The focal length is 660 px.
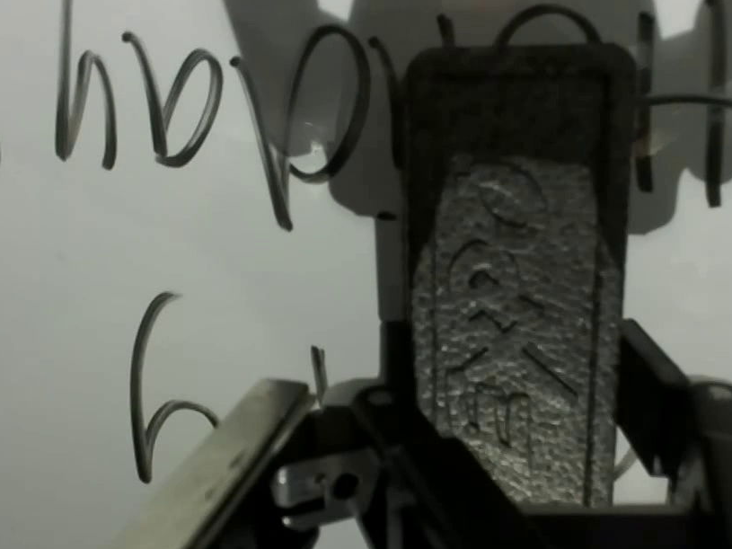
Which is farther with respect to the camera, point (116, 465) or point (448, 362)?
point (116, 465)

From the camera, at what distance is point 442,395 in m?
0.15

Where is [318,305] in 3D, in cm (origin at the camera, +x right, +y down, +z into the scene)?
(-1.3, 0.9, 18.8)

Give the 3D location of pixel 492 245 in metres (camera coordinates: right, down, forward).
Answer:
(0.028, -0.006, 0.142)

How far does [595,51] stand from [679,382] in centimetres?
6.9

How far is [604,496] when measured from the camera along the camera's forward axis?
0.468 ft

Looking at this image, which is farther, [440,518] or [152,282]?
[152,282]

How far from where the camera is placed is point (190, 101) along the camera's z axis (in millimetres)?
178

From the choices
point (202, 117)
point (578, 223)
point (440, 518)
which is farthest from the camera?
point (202, 117)

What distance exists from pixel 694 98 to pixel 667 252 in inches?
1.57

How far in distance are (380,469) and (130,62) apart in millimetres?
128

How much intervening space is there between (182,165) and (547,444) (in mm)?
119

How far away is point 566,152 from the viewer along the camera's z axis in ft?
0.45

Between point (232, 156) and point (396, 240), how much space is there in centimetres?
5.0

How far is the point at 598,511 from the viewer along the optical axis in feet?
0.31

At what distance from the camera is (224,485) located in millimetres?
97

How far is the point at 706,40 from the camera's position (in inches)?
6.32

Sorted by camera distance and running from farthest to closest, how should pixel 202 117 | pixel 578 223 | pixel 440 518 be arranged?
1. pixel 202 117
2. pixel 578 223
3. pixel 440 518

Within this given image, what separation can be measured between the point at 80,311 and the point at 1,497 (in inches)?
2.73

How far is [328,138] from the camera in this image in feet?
0.58

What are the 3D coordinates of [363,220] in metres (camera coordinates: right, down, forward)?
(-0.001, -0.015, 0.180)

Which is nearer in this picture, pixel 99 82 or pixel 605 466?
pixel 605 466

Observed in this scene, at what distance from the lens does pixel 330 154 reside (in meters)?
0.18
